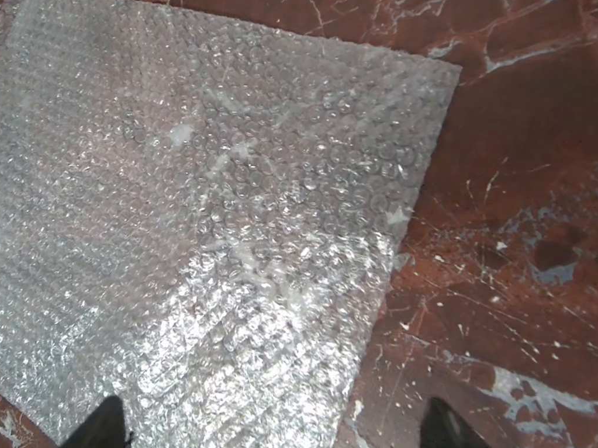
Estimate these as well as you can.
L/R of the bubble wrap seen at 171,216 w.r.t. gripper: Left
the bubble wrap seen at 171,216 depth value: 10.8 inches
